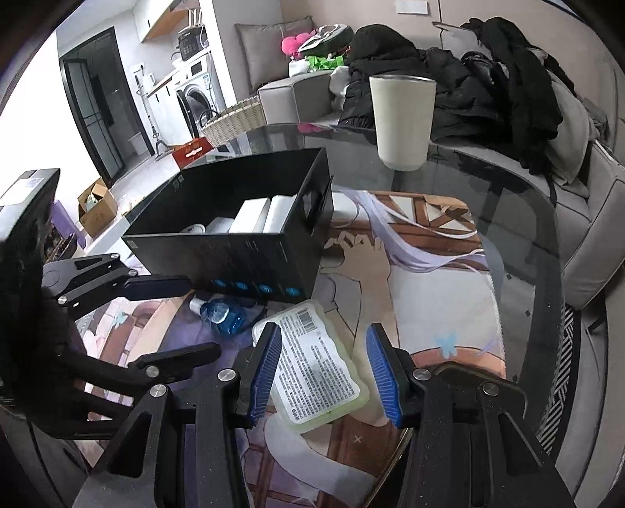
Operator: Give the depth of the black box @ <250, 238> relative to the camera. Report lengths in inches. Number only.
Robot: 5.3
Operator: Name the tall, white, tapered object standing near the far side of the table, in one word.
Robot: Cup
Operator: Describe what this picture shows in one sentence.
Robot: A robot gripper with blue-padded jaws reaches over a table with an illustrated mat, an open black box, a small bottle, a labelled plastic case and a white cup, with a grey sofa piled with clothes behind.
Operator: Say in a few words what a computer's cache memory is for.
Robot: Fast access to frequently used data
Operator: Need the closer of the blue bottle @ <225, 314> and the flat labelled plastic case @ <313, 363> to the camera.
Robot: flat labelled plastic case
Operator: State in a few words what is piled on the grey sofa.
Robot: Dark jackets and other clothes
